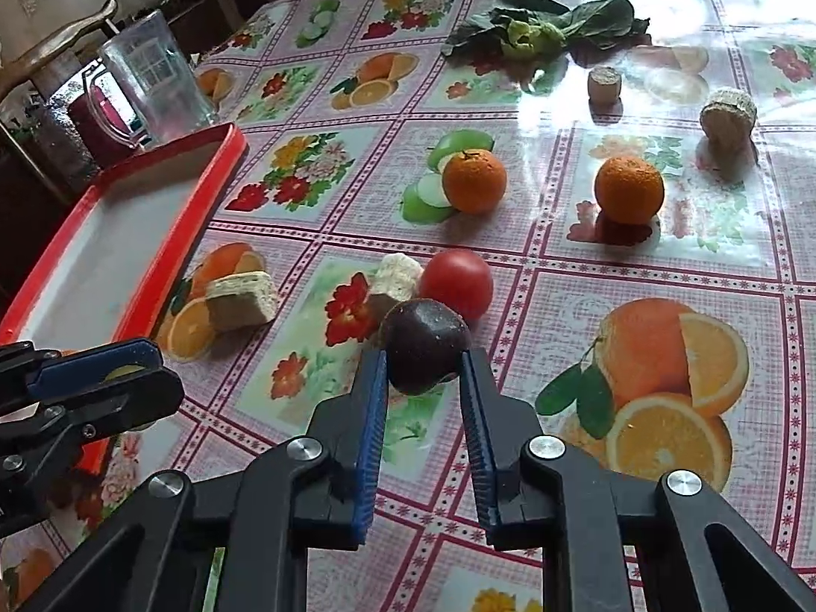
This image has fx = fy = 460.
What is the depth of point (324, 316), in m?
0.22
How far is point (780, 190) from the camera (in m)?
0.19
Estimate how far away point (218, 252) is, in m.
0.29
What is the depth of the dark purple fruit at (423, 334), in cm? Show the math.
True span ≈ 2.5 cm
Opposite edges: (415, 299), (436, 384)
Span in the image = sqrt((436 - 415)^2 + (384 - 299)^2) = 88 px
Depth = focal length * true span / span in the image = 460 * 2.5 / 88 = 13.1 cm
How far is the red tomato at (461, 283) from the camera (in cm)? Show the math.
True span ≈ 3.2 cm
Opposite edges: (425, 264), (492, 300)
Span in the image = sqrt((492 - 425)^2 + (300 - 264)^2) = 76 px
Depth = focal length * true span / span in the image = 460 * 3.2 / 76 = 19.4 cm
